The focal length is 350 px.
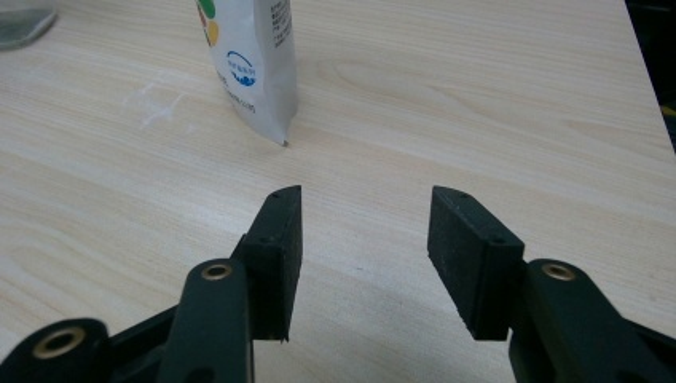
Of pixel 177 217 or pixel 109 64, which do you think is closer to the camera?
pixel 177 217

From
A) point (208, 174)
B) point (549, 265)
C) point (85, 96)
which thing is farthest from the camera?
point (85, 96)

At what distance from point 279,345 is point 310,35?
9.26 inches

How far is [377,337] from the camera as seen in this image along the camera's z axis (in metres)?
0.132

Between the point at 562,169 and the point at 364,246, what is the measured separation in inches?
4.74

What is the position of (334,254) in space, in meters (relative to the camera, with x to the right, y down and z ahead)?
(-0.002, 0.028, 0.155)

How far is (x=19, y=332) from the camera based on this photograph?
0.130 m

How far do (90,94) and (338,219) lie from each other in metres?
0.190

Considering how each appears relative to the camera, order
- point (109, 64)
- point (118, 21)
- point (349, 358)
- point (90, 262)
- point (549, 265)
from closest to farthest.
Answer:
point (549, 265)
point (349, 358)
point (90, 262)
point (109, 64)
point (118, 21)

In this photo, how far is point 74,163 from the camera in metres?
0.188

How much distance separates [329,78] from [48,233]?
18.0cm

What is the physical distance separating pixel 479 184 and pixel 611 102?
0.128 meters

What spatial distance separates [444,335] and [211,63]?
9.12 inches

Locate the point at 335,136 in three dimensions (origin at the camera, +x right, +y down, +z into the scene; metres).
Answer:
(-0.001, -0.032, 0.203)

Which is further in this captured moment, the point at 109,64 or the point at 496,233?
the point at 109,64

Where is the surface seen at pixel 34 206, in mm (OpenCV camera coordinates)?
(-150, 8, 170)

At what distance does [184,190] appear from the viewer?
177mm

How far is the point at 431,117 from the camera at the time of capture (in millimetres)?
214

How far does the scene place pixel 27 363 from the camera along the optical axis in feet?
0.162

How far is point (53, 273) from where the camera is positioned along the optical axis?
5.81 inches

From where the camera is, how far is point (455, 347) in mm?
130

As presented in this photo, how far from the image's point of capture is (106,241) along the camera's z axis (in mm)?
157

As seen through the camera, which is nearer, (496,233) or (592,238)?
(496,233)
